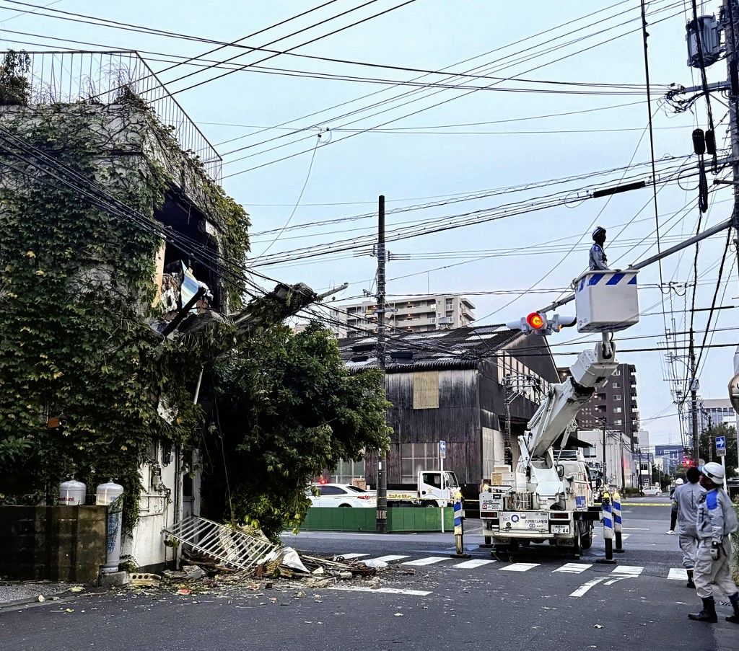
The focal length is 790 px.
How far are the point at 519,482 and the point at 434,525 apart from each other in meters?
11.2

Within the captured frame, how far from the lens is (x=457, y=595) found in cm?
1252

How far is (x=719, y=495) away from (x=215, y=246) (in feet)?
40.5

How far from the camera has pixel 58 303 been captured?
1441cm

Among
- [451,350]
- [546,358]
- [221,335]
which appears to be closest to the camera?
[221,335]

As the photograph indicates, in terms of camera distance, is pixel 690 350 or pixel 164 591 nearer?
pixel 164 591

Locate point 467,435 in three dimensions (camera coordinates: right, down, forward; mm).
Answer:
(4971, 5576, 39938)

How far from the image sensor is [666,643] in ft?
28.6

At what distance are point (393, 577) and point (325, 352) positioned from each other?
17.3 ft

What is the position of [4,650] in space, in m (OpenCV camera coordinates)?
(-3.73, 3.33, 8.04)

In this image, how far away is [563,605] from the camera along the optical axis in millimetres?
11477

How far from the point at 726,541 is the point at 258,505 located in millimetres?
9802

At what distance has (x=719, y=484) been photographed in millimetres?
10445

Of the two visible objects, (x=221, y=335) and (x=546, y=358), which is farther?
(x=546, y=358)

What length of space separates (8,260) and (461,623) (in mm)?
10474

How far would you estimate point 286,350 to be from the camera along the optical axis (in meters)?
17.0

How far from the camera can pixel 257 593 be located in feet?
40.5

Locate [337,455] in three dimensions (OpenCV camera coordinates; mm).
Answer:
(-701, 2836, 17156)

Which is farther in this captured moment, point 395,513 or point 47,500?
point 395,513

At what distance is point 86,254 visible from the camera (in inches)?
579

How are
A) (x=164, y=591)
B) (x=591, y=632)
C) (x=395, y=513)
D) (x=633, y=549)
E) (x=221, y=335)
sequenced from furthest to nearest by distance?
1. (x=395, y=513)
2. (x=633, y=549)
3. (x=221, y=335)
4. (x=164, y=591)
5. (x=591, y=632)

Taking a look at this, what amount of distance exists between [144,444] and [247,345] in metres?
3.30

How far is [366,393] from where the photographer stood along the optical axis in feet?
58.8
